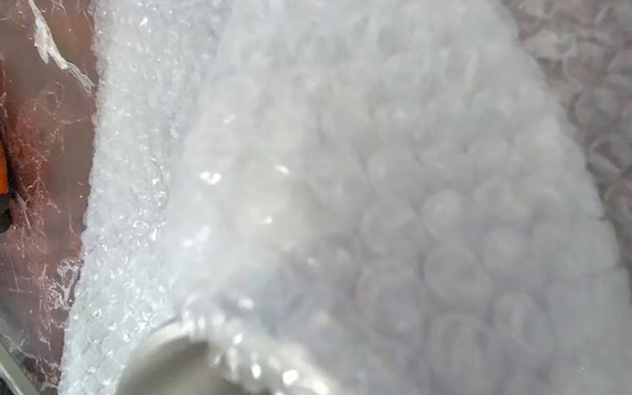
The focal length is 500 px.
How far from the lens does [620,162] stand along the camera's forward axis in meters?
0.115

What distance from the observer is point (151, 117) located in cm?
22.9

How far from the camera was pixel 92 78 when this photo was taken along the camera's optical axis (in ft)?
0.848

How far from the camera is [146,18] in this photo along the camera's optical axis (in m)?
0.216

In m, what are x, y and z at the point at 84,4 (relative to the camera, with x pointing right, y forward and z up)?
(-0.118, 0.249, 0.093)

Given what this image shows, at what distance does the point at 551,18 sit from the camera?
0.116 meters

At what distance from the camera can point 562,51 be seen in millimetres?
117

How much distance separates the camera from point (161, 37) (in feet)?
0.690

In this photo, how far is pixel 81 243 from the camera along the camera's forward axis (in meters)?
0.304

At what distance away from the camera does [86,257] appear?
302 millimetres
